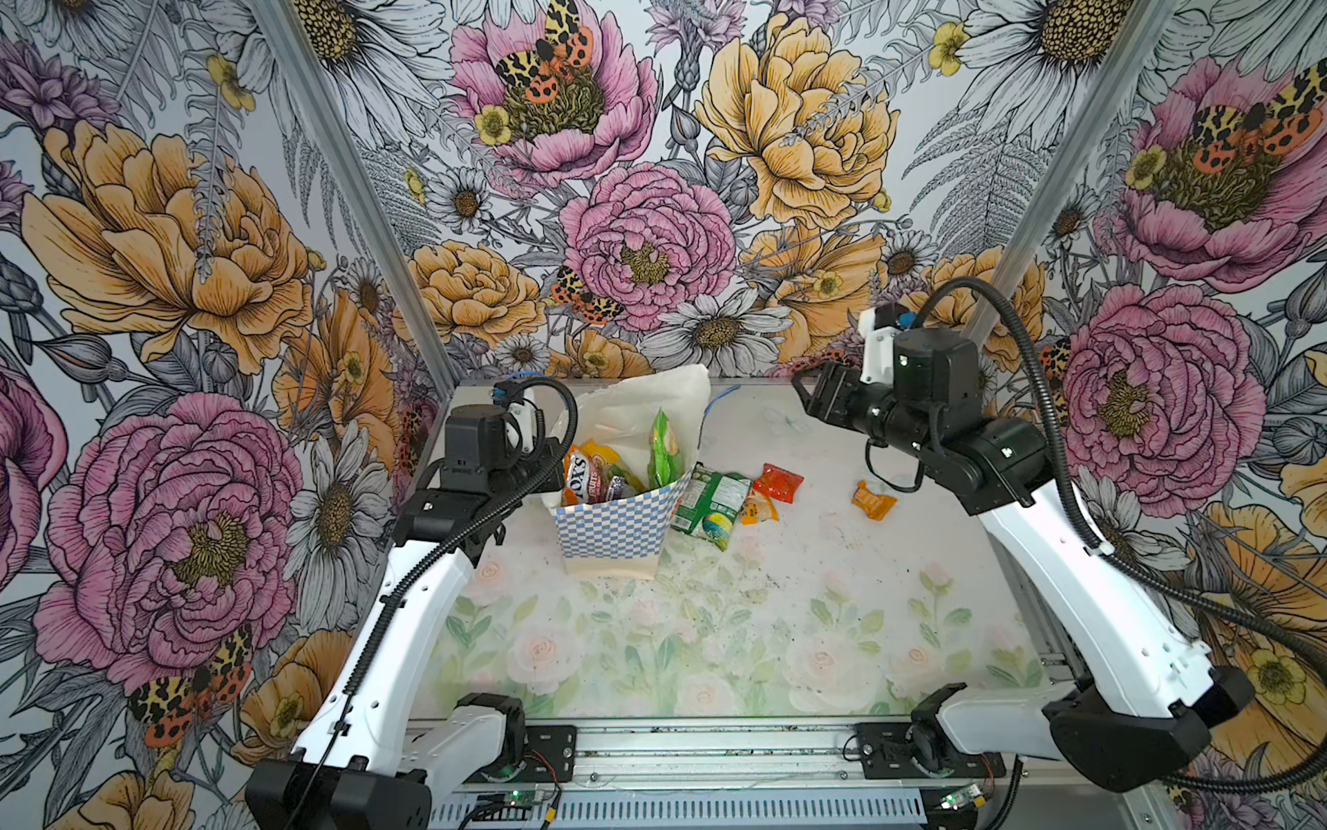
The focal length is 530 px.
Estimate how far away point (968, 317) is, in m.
1.148
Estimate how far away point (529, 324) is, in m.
1.142
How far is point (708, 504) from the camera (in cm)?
98.6
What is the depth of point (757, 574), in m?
0.934
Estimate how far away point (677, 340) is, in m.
1.180
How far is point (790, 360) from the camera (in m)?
1.241
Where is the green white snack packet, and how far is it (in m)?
(709, 504), 0.986 m
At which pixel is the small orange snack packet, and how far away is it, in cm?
(877, 508), 101.2 cm
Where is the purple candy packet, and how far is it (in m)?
(618, 489), 0.857 m
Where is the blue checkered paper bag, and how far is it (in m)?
(625, 537), 0.781 m
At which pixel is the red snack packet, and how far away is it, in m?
(775, 483), 1.015 m
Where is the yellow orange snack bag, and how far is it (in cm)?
(598, 457), 96.4 cm
